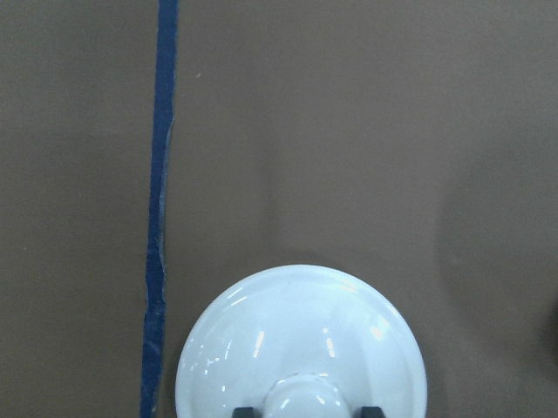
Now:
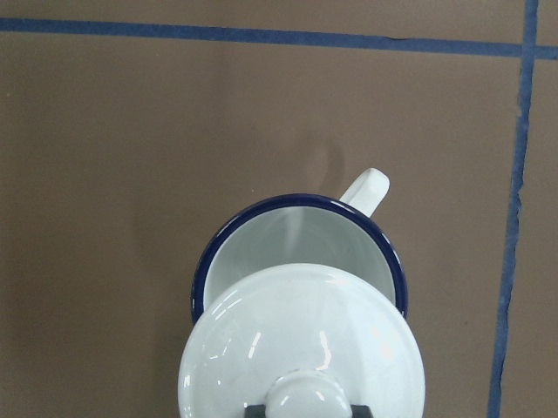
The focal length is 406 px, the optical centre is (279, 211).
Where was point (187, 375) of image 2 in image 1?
moved
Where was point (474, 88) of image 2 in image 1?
out of view
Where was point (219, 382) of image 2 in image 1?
moved
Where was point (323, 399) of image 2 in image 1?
moved
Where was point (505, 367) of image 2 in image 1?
out of view
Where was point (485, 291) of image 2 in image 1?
out of view
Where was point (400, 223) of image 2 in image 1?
out of view
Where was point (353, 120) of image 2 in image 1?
out of view
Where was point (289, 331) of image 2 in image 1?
moved
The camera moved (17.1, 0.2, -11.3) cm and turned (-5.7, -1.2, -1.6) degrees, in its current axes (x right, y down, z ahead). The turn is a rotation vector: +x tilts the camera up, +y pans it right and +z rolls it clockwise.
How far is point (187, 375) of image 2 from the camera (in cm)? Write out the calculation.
In image 1: it moved, so can't triangulate
Estimated depth ≈ 15.7 cm
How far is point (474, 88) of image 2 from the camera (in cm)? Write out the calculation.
In image 1: out of view, so can't triangulate
Estimated depth ≈ 29.3 cm
